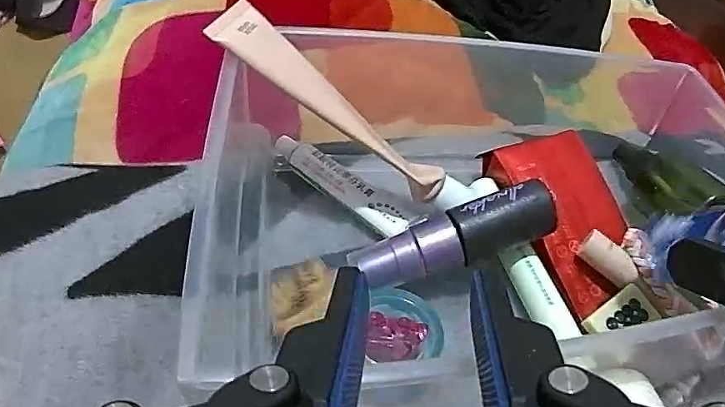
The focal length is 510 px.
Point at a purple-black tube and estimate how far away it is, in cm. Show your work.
Location: (514, 215)
Endpoints: (443, 213), (463, 265)
Span in pixels = sqrt((463 - 443)**2 + (265 - 213)**2) = 56 px
Actual span ~ 2.3 cm
Depth = focal length * actual span / span in pixels = 510 * 2.3 / 56 = 20.9 cm
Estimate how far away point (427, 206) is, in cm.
22.6
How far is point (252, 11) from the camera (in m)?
0.205
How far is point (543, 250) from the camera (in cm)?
22.9
